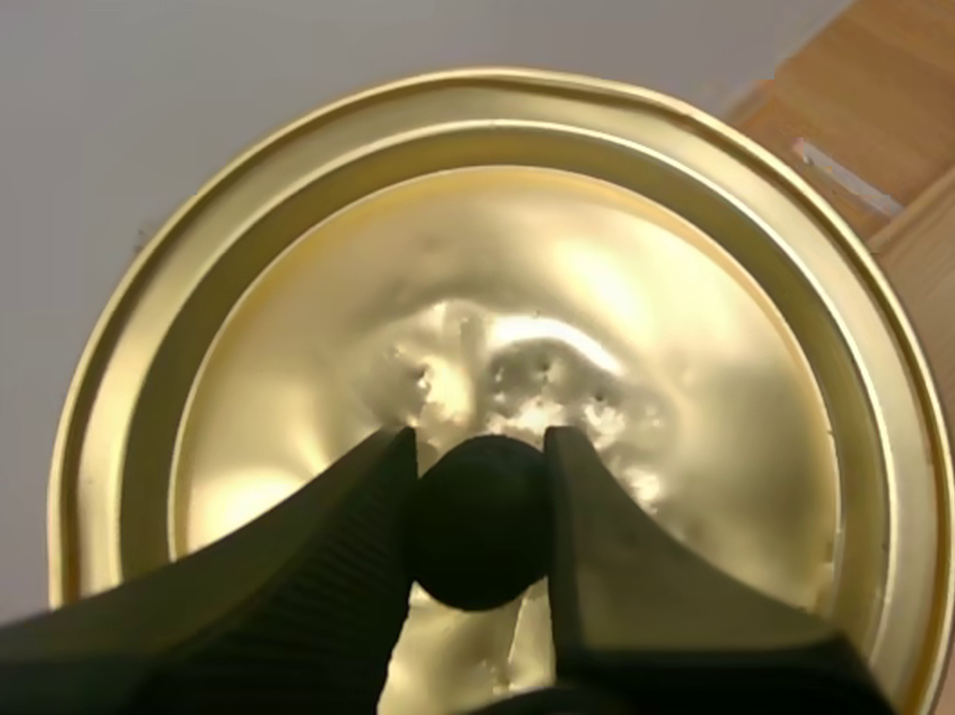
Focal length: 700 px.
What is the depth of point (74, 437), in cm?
13.3
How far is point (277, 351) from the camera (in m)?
0.15
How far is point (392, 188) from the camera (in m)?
0.15
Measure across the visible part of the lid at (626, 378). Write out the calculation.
Physical size ≈ 15.9 cm
Opposite edges: (106, 312), (940, 419)
Apparent size = sqrt((940 - 106)^2 + (419 - 312)^2) = 841 px
